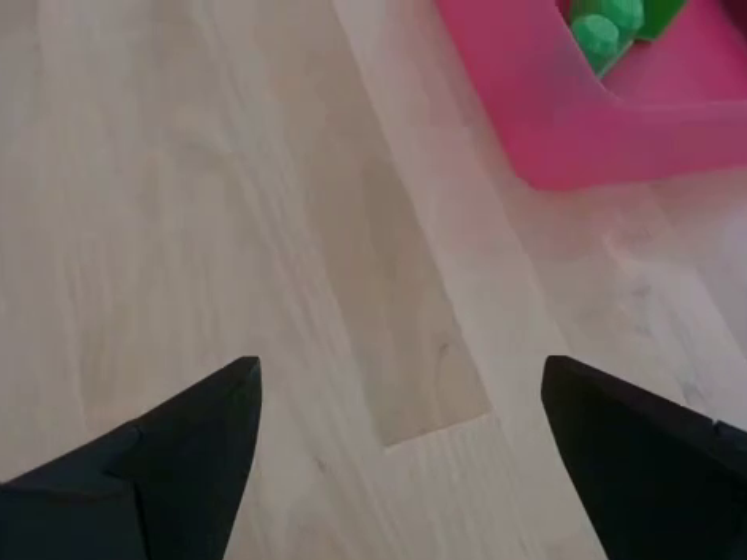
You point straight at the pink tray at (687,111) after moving 4.5 inches to the right and 2.0 inches up.
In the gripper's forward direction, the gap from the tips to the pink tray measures 4.2 inches.
